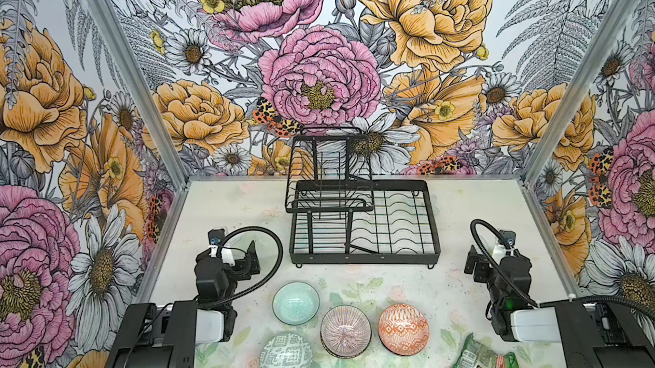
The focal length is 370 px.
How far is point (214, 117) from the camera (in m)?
1.10
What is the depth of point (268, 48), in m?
0.94
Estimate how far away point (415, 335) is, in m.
0.86
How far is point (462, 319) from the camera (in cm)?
91.6
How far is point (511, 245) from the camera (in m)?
0.79
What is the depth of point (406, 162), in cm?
124.1
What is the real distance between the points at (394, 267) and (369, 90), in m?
0.51
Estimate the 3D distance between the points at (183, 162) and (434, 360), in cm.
98.3
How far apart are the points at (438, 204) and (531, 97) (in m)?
0.41
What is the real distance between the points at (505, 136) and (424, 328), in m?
0.68
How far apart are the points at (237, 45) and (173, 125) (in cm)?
34.8
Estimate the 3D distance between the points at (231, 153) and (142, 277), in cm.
45.8
